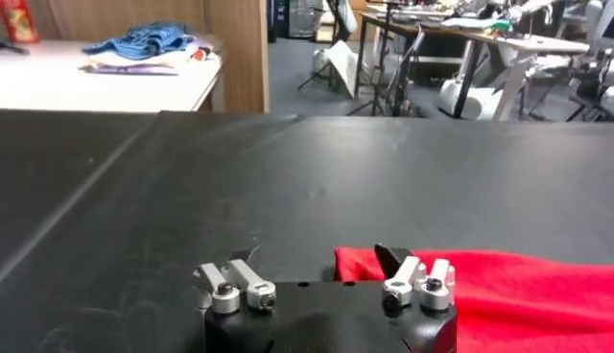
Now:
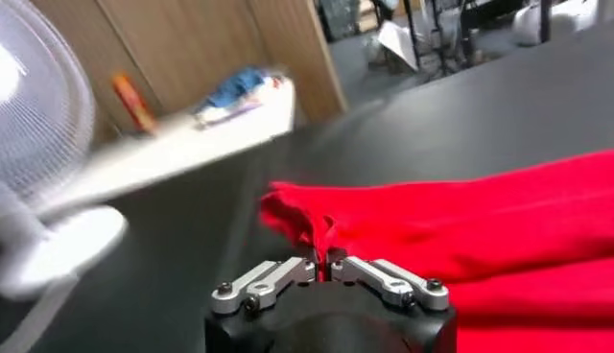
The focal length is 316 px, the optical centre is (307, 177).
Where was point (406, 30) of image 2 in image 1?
[355, 56]
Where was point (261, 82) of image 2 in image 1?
[182, 46]
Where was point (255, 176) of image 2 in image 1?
[117, 153]
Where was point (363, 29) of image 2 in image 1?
[318, 38]
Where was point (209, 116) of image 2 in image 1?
[104, 60]
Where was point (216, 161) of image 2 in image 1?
[81, 116]
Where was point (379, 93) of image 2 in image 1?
[312, 104]
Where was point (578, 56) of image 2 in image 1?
[473, 143]
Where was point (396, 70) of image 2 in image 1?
[335, 89]
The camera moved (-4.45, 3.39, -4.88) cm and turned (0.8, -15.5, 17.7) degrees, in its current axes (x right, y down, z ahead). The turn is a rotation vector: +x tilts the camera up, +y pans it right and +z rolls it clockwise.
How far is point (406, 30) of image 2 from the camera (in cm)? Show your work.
In image 1: (355, 56)
Lens distortion: small
With the camera's turn undone = (355, 56) rotated by (-0.8, 15.5, -17.7) degrees = (404, 30)
Shift in x = 404 - 406 = -2 px, too small to triangulate
Estimated depth: about 321.3 cm
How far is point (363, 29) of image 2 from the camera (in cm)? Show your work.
In image 1: (318, 38)
Lens distortion: small
With the camera's turn undone = (318, 38) rotated by (-0.8, 15.5, -17.7) degrees = (361, 29)
Shift in x = 361 - 363 = -2 px, too small to triangulate
Estimated depth: about 544.3 cm
